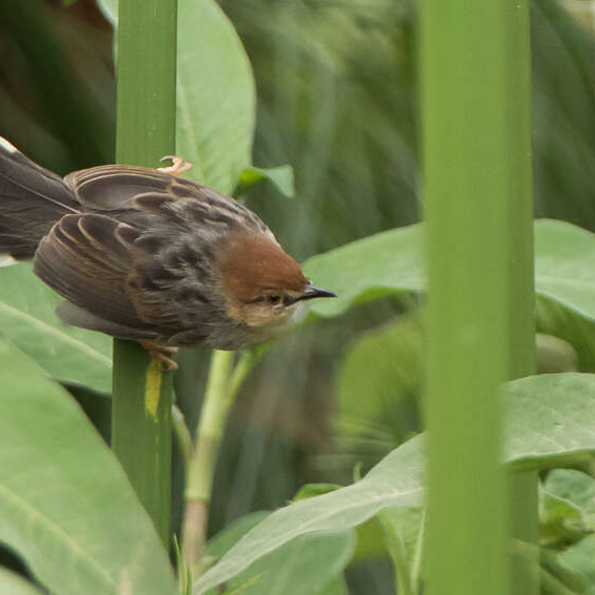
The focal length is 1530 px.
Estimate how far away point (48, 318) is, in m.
0.387
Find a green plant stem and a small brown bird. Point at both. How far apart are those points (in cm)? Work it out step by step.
Green plant stem: pixel (210, 449), depth: about 36.5 cm
Small brown bird: pixel (115, 242), depth: about 38.9 cm
Offset in the image plane: about 5.6 cm
Depth offset = 38.9 - 36.5 = 2.4 cm
Distance = sqrt(offset in the image plane^2 + depth offset^2) = sqrt(5.6^2 + 2.4^2) = 6.1 cm
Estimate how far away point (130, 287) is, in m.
0.389
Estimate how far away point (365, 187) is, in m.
0.548
